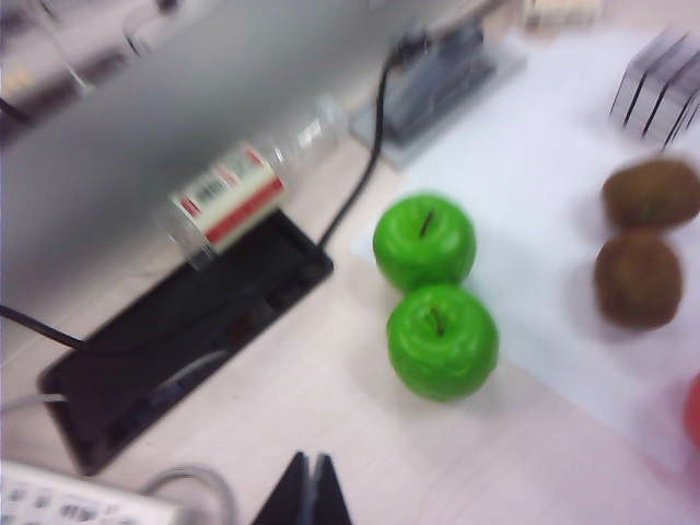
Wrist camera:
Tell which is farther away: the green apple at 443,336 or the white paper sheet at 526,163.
the white paper sheet
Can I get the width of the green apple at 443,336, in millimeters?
74 millimeters
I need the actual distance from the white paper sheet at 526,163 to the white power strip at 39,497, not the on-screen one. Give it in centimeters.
47.5 centimeters
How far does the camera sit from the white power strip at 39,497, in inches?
13.9 inches
